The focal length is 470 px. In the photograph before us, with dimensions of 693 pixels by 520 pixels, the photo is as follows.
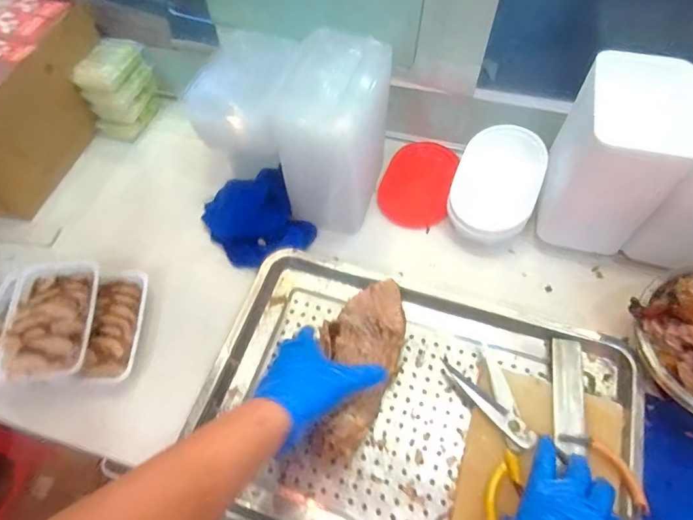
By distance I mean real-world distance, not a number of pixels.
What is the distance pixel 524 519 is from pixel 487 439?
125 mm

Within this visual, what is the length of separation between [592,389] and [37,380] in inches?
26.68

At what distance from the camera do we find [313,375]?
435mm

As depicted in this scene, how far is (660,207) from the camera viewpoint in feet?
1.968

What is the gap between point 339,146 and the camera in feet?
2.102

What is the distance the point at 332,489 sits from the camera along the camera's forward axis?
1.717 ft

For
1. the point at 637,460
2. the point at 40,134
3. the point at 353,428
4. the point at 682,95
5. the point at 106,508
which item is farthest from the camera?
the point at 40,134

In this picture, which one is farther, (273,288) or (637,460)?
(273,288)

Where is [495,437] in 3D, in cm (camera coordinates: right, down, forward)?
(16.6, 19.8, 53.5)

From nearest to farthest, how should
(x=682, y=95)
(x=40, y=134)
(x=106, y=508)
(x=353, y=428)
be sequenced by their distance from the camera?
(x=106, y=508)
(x=353, y=428)
(x=682, y=95)
(x=40, y=134)

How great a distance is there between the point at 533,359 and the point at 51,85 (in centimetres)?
80.9

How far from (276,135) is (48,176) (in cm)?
42.8

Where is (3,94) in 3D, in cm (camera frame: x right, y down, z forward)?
(-48.4, -23.4, 64.9)

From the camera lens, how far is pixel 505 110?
2.589 feet

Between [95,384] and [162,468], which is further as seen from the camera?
[95,384]

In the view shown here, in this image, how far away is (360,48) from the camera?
62.3 cm

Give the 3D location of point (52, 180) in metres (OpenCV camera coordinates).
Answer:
(-0.495, -0.134, 0.777)

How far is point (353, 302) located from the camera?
1.903ft

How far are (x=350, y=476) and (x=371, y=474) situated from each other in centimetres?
2.4

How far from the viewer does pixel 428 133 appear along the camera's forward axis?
82.5 centimetres

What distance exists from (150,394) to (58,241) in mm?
317

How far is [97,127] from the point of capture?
82.5cm
